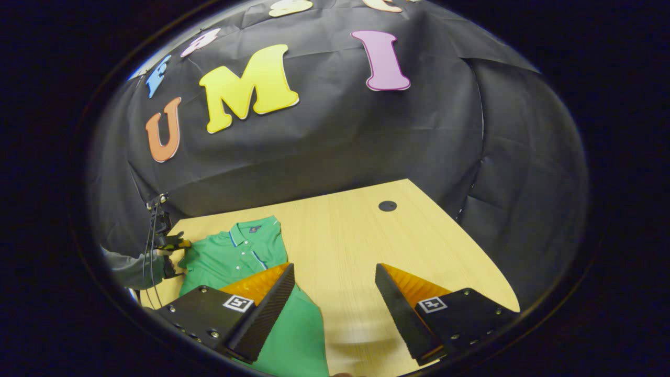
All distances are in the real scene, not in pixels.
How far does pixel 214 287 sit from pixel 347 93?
0.716 meters

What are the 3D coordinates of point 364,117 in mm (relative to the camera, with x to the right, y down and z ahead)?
(87, -268, 473)

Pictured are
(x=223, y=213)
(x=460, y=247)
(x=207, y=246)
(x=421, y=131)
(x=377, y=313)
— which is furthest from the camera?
(x=223, y=213)

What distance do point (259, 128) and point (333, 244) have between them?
45.2 cm

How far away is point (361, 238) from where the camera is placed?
0.378m

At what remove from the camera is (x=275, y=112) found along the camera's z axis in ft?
1.469

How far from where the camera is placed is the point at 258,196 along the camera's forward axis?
584mm

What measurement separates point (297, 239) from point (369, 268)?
0.206 meters

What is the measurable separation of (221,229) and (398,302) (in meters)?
0.626

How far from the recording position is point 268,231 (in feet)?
1.464

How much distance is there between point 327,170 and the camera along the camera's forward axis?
1.832ft

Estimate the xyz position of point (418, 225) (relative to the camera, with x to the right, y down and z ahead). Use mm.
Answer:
(201, 93, 370)

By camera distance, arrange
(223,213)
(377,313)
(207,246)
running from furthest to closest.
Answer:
(223,213), (207,246), (377,313)

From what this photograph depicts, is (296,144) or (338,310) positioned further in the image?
(296,144)

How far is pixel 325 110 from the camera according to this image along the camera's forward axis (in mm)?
454

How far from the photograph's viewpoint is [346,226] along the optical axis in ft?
1.392

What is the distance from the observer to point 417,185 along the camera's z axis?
1.978ft

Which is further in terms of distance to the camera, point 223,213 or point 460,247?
point 223,213

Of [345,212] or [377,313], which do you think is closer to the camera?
[377,313]

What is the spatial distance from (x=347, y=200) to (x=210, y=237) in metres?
0.502

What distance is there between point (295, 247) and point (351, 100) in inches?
19.64

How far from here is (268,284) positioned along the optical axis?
0.326 feet

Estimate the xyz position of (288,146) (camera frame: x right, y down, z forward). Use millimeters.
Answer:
(-153, -166, 501)
